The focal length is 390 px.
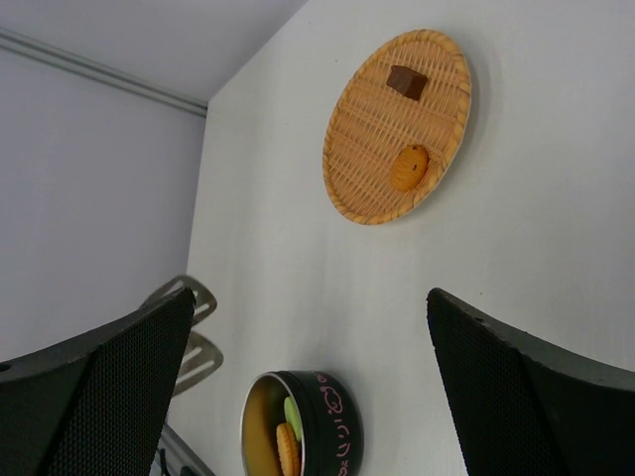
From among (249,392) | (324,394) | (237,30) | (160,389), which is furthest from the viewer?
(237,30)

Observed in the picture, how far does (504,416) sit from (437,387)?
219 mm

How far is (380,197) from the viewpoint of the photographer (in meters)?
0.357

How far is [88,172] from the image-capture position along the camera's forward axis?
799mm

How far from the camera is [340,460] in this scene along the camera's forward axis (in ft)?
1.064

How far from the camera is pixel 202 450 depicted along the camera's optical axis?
0.620m

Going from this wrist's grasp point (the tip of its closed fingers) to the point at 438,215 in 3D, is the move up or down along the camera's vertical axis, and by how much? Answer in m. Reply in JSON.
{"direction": "up", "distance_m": 0.041}

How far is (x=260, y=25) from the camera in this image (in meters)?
0.659

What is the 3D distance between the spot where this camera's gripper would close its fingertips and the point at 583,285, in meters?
0.176

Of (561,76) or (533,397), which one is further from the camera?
(561,76)

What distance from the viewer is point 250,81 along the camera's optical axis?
0.707 meters

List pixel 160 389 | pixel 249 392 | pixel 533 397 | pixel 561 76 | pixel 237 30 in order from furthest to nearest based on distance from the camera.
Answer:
pixel 237 30, pixel 249 392, pixel 561 76, pixel 160 389, pixel 533 397

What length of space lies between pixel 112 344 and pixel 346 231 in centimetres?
33.1

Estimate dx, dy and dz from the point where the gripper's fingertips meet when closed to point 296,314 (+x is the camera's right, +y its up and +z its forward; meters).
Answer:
(-0.022, -0.067, 0.314)

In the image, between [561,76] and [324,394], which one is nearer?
[561,76]

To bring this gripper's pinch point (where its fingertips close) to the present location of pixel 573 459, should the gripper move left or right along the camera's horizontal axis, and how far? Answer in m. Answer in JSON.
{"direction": "right", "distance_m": 0.049}

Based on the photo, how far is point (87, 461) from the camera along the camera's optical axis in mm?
81

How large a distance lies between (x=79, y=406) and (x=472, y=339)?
9.6 centimetres

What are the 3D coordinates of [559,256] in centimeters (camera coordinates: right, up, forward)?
(14.9, -0.9, 23.8)

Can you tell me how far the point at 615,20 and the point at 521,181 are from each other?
0.350 feet

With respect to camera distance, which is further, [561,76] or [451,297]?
[561,76]

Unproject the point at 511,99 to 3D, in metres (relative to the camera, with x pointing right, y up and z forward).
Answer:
(0.141, 0.103, 0.281)

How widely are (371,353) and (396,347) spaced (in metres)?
0.030

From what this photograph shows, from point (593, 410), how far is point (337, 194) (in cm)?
34.9

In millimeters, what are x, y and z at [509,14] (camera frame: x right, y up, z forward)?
(147, 173, 293)

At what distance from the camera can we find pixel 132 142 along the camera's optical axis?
853 mm

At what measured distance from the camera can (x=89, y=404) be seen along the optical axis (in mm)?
81
